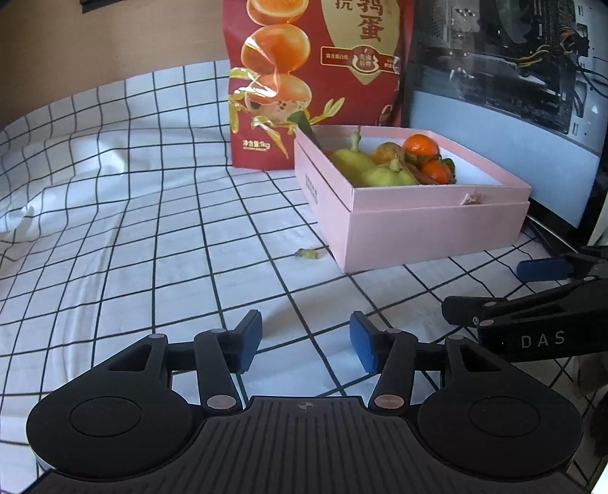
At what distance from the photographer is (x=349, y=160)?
0.237 metres

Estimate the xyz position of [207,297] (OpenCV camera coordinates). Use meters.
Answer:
(-0.067, 0.032, 0.187)

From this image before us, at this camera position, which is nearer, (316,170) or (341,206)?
(341,206)

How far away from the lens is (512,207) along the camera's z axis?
207mm

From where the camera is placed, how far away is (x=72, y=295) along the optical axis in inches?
7.01

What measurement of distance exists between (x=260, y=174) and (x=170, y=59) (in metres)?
0.234

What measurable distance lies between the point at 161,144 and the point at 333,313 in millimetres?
325

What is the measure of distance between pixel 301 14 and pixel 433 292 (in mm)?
342

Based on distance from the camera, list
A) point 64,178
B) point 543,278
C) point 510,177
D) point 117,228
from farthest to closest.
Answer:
point 64,178
point 117,228
point 510,177
point 543,278

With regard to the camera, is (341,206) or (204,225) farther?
(204,225)

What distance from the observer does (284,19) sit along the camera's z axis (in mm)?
263

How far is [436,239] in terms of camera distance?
209mm

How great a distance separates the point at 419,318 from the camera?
17.2cm

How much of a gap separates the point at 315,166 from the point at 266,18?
217mm

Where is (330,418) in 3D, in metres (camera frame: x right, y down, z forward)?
(0.006, 0.037, 0.055)

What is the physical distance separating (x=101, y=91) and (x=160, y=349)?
0.431 metres

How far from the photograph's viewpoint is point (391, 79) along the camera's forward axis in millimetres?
322

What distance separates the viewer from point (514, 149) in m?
0.248

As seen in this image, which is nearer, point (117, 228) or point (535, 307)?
point (535, 307)

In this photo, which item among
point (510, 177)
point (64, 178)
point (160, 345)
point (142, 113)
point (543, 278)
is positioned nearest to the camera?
point (160, 345)

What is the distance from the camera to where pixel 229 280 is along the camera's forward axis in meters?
0.202

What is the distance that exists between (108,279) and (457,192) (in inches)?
11.29

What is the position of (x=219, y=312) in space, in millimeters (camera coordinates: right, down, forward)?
(-56, 40, 177)
